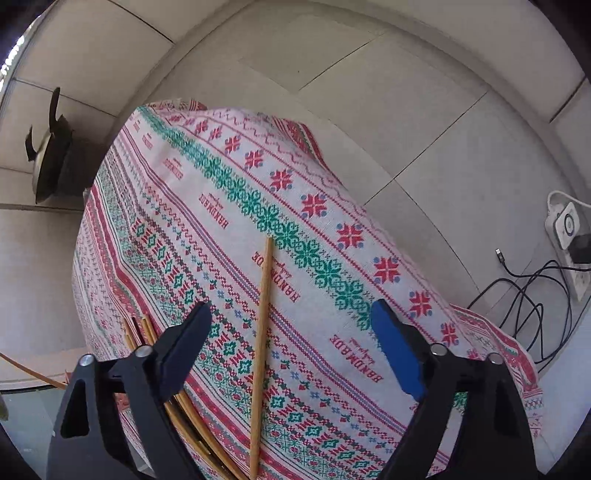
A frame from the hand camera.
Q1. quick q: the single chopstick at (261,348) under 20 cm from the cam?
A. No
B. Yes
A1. B. Yes

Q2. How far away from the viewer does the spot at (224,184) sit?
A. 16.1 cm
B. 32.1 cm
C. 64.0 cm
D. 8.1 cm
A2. A. 16.1 cm

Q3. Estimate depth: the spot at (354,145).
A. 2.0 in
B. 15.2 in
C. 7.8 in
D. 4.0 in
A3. B. 15.2 in

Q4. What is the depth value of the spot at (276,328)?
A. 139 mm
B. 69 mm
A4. A. 139 mm

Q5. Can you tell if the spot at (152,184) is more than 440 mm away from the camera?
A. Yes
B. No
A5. B. No

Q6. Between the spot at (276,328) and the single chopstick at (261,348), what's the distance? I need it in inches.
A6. 0.7 in.

